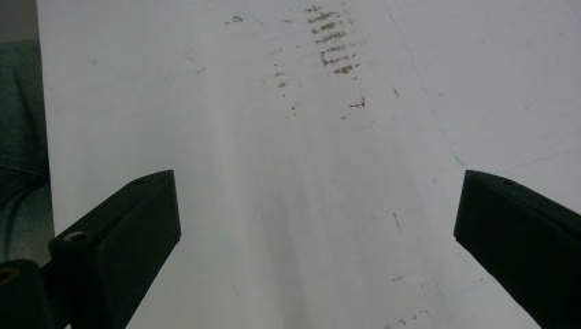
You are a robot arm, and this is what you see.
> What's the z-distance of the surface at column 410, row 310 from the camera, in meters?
0.205 meters.
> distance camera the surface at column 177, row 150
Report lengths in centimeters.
That's 22.6 centimeters.
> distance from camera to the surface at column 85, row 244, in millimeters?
Looks like 57 millimeters.
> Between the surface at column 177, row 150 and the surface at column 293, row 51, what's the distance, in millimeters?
The distance is about 126 millimeters.
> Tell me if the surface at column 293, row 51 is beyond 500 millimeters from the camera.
no
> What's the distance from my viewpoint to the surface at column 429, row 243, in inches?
The surface at column 429, row 243 sits about 8.6 inches away.
